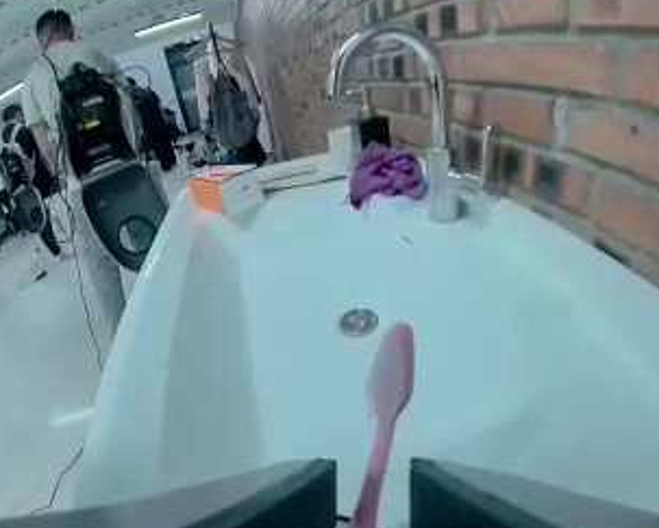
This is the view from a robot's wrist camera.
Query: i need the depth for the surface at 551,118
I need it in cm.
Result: 29.3 cm
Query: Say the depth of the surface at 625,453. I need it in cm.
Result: 13.6 cm
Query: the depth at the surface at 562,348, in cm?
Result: 21.9 cm
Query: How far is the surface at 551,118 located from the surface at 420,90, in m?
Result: 0.296 m
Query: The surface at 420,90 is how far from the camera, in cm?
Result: 53.8 cm
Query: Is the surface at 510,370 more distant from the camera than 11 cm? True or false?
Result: true
